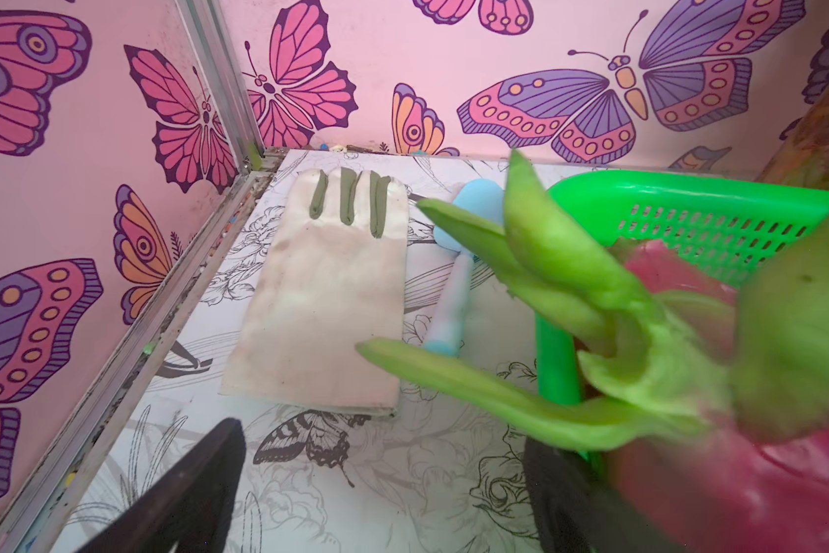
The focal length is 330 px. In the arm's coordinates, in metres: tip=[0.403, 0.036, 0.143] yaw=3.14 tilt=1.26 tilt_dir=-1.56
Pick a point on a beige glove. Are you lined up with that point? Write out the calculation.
Beige glove: at (326, 299)
Spot straight below the gripper: (393, 523)
Offset right in the picture ≈ -0.054 m
Offset up in the picture ≈ 0.142 m
Picture right, in the arm's axes = (cos(yaw), sin(yaw)) = (cos(3.14), sin(3.14)) = (-1.000, 0.002)
Picture up, in the arm's axes = (-sin(yaw), cos(yaw)) = (-0.002, -1.000)
Move = offset right × picture right + offset up × picture up = -0.054 × (-1.000, 0.002) + 0.142 × (-0.002, -1.000) = (0.054, -0.142) m
Goal = tip + move = (0.403, 0.036) + (0.054, -0.142) = (0.457, -0.106) m
Distance to move = √(0.054² + (-0.142)²) = 0.152 m
Lined up (within 0.02 m)? 0.152 ≥ 0.02, so no
